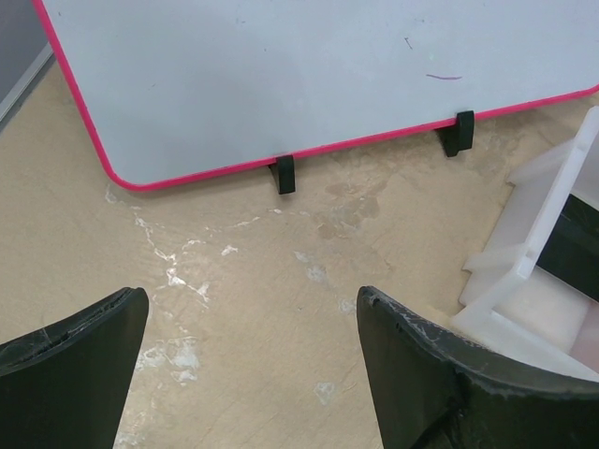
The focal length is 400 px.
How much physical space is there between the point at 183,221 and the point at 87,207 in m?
0.080

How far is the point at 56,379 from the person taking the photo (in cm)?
8.0

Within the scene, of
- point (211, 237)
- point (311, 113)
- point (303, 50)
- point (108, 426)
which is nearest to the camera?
point (108, 426)

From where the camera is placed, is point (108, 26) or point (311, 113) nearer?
point (108, 26)

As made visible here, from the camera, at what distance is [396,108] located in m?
0.315

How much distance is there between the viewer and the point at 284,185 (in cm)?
31.7

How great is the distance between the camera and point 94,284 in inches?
12.05

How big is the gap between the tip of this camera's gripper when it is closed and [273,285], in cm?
17.8

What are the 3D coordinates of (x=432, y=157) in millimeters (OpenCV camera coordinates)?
(117, -59, 363)

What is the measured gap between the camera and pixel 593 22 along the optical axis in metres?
0.312

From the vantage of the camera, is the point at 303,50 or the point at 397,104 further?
the point at 397,104

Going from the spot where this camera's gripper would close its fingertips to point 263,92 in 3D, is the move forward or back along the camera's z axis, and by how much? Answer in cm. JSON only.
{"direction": "forward", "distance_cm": 13.9}

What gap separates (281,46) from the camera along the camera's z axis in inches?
10.68

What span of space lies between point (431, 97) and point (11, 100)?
365 millimetres

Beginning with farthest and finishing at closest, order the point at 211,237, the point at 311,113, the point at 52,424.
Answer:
the point at 211,237, the point at 311,113, the point at 52,424

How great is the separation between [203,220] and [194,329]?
0.088 m

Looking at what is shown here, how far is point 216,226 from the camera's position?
0.327 meters

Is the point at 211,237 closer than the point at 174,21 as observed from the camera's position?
No

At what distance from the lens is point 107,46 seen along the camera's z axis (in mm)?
248

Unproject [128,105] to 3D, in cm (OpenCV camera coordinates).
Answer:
(-11.8, -8.2, 27.0)

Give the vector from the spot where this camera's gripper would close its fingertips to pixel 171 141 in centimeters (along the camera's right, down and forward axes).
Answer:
(-7.6, -8.7, 14.4)

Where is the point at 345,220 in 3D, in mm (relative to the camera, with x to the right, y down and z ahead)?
(38, -3, 342)

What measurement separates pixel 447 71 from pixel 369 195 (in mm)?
111

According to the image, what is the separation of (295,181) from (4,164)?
0.798ft

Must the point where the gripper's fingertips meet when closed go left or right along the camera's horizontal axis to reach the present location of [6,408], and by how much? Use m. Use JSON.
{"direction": "left", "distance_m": 0.032}

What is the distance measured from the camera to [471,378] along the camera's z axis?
7.0 cm

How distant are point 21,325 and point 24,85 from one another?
0.218 metres
